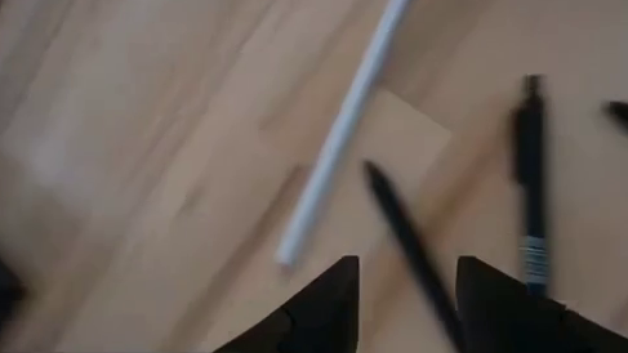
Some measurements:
The arm brings its fingertips to the white pen @ (347, 117) by translating the gripper 2.3 centimetres left, 2.9 centimetres up and 9.2 centimetres forward.
The Euclidean distance from the gripper fingertips to the black pen @ (405, 240) is 6.8 centimetres.
